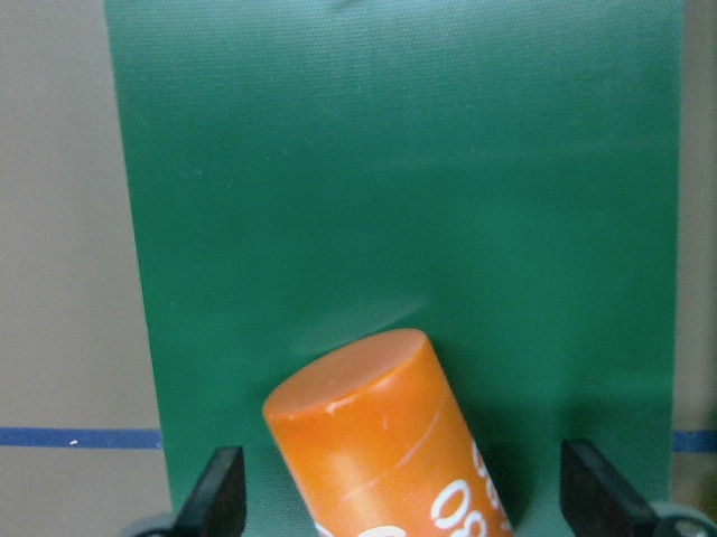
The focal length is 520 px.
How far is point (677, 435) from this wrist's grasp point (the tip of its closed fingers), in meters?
0.124

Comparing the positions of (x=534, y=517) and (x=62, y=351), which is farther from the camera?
(x=62, y=351)

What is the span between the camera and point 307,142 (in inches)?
5.57

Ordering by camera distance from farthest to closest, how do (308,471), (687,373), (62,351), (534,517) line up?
(62,351)
(687,373)
(534,517)
(308,471)

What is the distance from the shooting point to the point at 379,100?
13.8 cm

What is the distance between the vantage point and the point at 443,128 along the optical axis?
0.450 ft

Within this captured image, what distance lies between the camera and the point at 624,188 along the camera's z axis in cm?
13.4

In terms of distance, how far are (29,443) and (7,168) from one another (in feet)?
0.428

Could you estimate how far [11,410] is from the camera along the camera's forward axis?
0.811ft

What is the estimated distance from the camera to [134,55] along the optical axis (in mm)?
141

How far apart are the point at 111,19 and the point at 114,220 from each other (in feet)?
0.344

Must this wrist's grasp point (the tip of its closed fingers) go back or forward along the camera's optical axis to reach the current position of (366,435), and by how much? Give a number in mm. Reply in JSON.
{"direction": "back", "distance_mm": 37}

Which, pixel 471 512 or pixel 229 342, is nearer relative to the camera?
pixel 471 512

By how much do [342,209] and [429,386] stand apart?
0.173 feet

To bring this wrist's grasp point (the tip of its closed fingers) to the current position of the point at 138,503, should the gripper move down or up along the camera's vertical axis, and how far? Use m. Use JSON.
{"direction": "down", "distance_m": 0.055}

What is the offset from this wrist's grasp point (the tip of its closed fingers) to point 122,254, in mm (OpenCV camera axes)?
(-115, -64, 67)

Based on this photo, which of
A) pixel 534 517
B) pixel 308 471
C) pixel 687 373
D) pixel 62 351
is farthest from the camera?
pixel 62 351

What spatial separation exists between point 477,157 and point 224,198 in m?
0.070

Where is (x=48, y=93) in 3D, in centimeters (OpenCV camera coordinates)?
(-13.2, -7.4, 21.9)

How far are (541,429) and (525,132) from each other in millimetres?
82

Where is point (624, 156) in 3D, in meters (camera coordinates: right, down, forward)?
(0.067, -0.029, 0.132)

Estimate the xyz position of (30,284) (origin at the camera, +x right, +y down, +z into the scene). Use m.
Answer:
(-0.149, 0.007, 0.235)

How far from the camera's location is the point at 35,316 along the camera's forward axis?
23.7 centimetres

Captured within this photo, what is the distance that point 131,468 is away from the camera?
245mm

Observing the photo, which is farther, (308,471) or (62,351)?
(62,351)

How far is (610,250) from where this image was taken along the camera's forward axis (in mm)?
137
